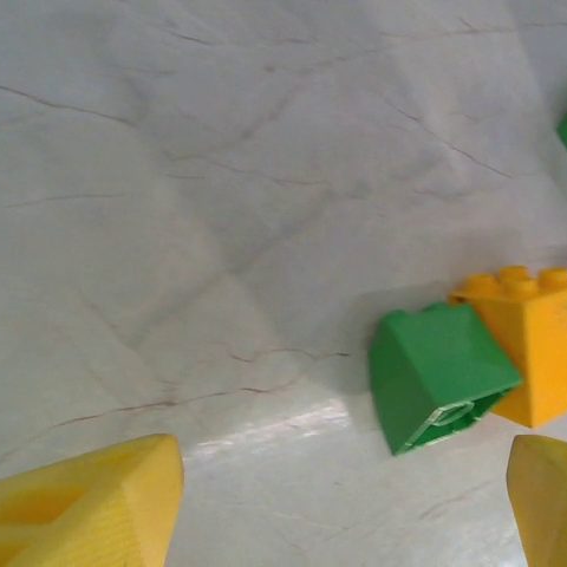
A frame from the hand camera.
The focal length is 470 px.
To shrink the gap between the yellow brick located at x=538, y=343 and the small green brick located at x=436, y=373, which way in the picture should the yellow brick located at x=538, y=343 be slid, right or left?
left
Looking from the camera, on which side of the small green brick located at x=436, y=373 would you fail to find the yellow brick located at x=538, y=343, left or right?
left
